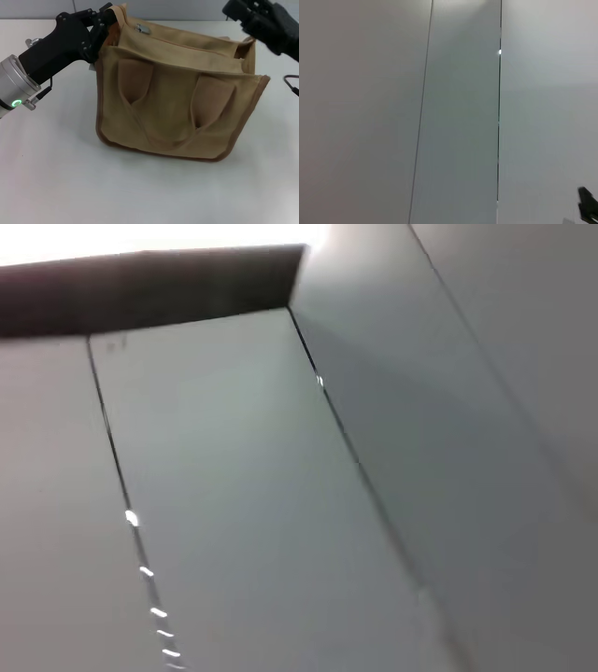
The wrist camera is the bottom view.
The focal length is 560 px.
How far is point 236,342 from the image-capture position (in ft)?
3.72

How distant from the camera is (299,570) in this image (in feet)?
3.08

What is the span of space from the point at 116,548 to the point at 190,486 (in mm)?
154

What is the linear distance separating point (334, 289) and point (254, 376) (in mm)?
223

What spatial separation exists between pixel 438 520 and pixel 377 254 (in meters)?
0.43

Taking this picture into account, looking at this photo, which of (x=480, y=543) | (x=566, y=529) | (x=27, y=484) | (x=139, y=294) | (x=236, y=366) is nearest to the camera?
(x=566, y=529)

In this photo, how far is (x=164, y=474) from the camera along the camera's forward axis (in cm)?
95.7

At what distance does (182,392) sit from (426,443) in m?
0.46

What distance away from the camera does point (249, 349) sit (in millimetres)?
1135

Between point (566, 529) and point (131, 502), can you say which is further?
point (131, 502)

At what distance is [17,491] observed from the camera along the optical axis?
34.56 inches

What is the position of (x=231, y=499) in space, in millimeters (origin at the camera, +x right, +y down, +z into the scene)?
(-127, 85, 968)

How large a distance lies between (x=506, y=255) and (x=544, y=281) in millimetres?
66

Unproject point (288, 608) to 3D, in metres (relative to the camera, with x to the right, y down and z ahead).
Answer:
(-0.027, 0.253, 0.902)

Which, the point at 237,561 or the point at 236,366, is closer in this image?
the point at 237,561

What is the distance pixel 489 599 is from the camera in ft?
2.48

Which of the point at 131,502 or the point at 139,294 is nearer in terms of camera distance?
the point at 131,502

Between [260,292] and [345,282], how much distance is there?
1.05m

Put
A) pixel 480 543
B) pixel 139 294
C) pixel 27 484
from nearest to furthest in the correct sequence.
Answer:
pixel 480 543 < pixel 27 484 < pixel 139 294

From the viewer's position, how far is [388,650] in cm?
90.9

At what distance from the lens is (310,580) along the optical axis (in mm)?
933

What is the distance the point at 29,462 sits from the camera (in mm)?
904

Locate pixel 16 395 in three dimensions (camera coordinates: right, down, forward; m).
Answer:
(-0.482, -0.089, 0.953)
